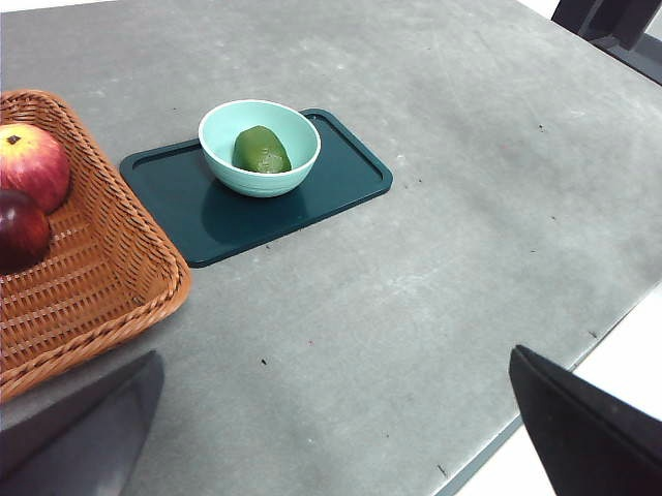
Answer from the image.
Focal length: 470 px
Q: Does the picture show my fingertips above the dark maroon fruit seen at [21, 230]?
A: no
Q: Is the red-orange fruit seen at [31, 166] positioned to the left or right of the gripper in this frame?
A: left
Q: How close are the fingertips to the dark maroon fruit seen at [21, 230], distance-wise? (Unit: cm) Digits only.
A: 33.8
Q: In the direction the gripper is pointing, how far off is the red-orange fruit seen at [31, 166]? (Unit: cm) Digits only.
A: 27.5
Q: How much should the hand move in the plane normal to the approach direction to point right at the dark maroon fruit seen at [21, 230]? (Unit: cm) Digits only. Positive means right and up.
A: (-24.1, -4.1)
